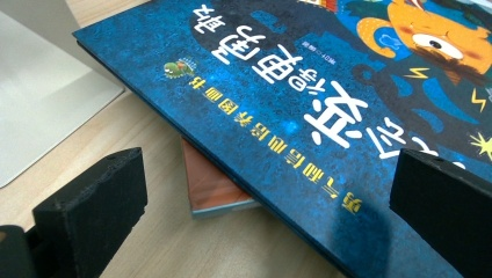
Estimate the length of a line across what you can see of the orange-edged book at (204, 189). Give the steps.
Physical size ≈ 1.8 cm
Opposite edges: (190, 206), (221, 171)
Apparent size = √((221 − 190)² + (206 − 171)²) = 47 px
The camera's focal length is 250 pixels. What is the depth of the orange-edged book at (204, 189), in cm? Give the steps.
Depth = focal length × physical size / apparent size = 250 × 1.8 / 47 = 9.6 cm
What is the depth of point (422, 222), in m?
0.074
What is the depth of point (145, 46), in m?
0.124
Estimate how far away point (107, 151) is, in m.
0.137
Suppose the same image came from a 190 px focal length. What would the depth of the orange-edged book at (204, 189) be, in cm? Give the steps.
Depth = focal length × physical size / apparent size = 190 × 1.8 / 47 = 7.3 cm
